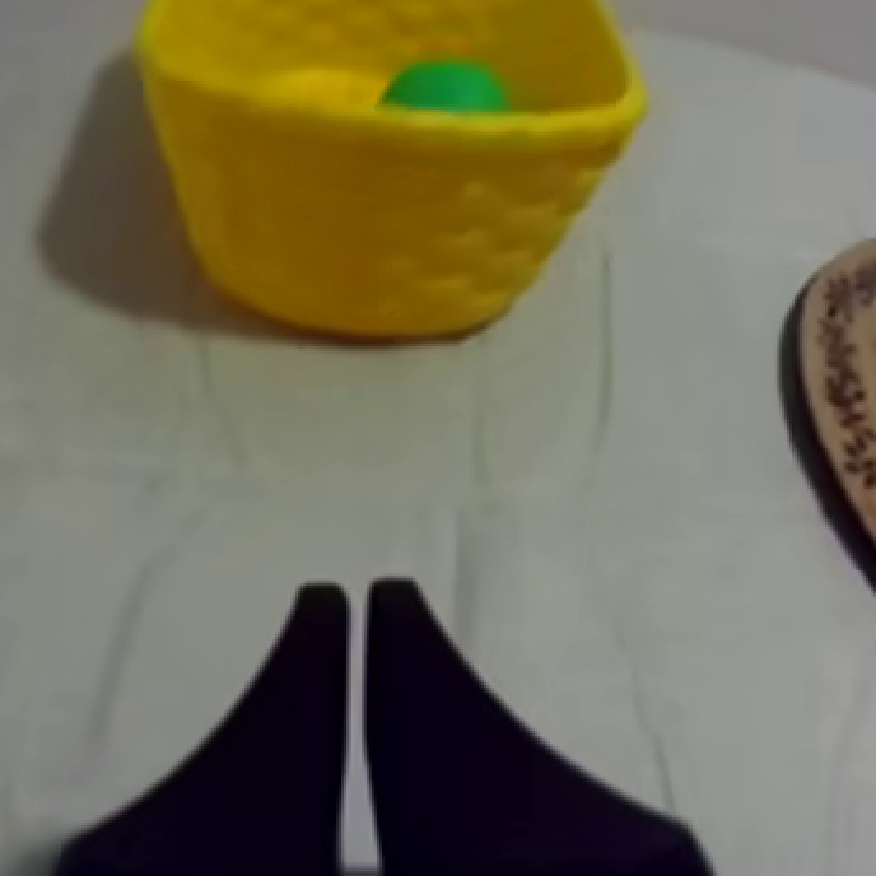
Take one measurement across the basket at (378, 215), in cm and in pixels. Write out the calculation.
Actual size ≈ 16.9 cm
Edges: (159, 128), (632, 128)
Size in the image = 632 − 159 = 473 px
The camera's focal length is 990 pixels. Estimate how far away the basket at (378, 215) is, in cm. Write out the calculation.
Distance from the camera = focal length × actual size ÷ size in the image = 990 × 16.9 ÷ 473 = 35.4 cm
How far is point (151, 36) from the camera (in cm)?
32.8
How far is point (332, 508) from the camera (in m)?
0.342
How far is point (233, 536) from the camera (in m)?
0.328
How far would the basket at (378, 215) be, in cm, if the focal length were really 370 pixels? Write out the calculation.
Distance from the camera = focal length × actual size ÷ size in the image = 370 × 16.9 ÷ 473 = 13.2 cm
